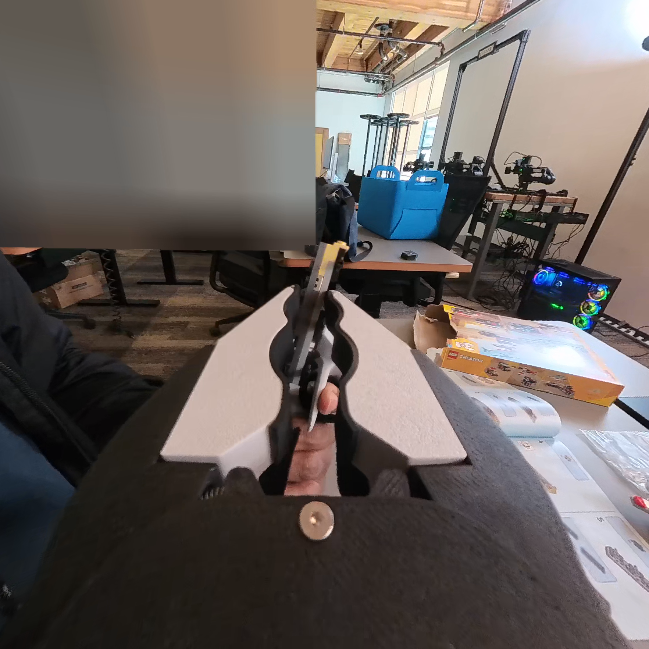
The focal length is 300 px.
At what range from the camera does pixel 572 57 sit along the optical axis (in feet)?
9.395

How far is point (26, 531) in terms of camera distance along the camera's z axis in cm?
18.3

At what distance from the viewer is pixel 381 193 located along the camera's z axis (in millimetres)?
1468

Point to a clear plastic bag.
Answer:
(629, 457)

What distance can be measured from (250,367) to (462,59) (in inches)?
251.54

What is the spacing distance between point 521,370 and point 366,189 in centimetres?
135.1

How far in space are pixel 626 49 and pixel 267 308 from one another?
13.451ft

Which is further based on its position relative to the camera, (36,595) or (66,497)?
(66,497)

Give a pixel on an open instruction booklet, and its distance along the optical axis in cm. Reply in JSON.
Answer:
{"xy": [514, 413], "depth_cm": 41.3}

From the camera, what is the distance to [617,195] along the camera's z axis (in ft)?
8.369

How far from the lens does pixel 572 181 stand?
2918 millimetres

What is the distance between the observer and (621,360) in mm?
628

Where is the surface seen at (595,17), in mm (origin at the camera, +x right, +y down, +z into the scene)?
(2423, -2769, 2649)

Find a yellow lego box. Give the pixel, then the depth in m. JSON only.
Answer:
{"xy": [530, 362], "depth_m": 0.509}

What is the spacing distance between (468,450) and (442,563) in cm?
2.6

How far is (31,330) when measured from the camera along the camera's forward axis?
28.1 cm

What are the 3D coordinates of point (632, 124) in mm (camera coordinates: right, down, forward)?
(2495, -1640, 2431)

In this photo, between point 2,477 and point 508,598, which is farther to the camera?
point 2,477

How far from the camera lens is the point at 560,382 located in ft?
1.646

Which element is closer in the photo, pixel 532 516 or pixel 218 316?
pixel 532 516
